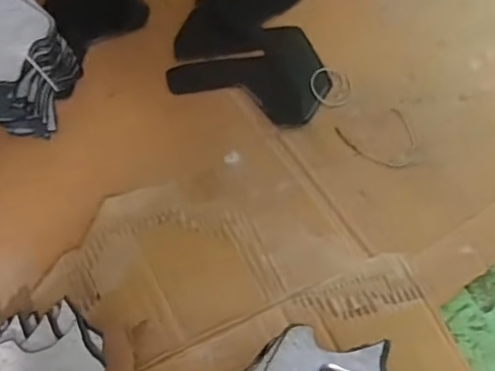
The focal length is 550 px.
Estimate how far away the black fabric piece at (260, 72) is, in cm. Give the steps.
Edge pixels: (166, 76), (330, 77)
True size ≈ 19.7 cm
Size in the image = √((330 - 166)² + (77 - 76)²) = 164 px
Depth = focal length × true size / size in the image = 550 × 19.7 / 164 = 66.1 cm
